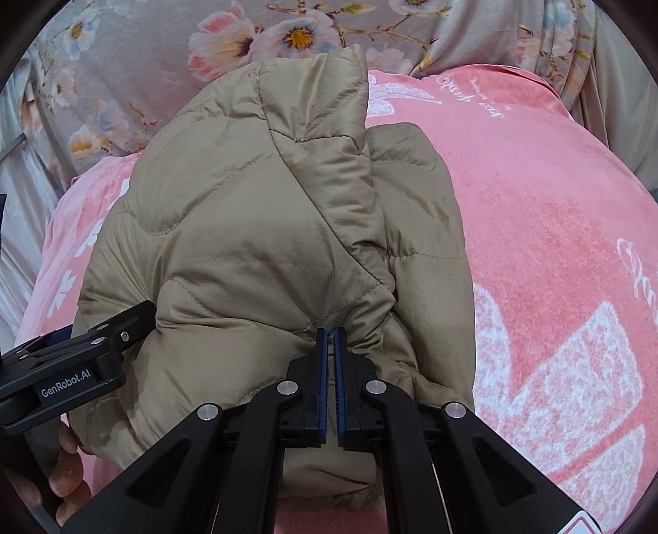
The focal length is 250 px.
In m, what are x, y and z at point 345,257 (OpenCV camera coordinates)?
(0.006, -0.008, 0.108)

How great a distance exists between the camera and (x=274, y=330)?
0.345 ft

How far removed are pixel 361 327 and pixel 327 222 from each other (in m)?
0.05

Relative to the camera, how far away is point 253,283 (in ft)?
0.34

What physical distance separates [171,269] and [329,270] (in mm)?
78

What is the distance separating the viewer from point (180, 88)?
422 mm

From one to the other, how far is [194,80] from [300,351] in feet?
2.19

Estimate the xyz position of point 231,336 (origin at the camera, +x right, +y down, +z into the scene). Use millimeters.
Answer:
(-42, 26, 99)

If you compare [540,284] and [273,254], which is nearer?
[273,254]

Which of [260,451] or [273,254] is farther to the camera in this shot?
[273,254]

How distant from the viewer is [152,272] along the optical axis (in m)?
0.12

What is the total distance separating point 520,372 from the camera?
0.344 ft

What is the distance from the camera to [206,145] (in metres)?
0.13

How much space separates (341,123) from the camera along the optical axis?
0.381 feet

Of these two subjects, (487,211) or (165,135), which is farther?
(487,211)

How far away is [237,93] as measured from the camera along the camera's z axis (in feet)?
0.45

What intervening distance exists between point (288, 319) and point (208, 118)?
0.15 meters
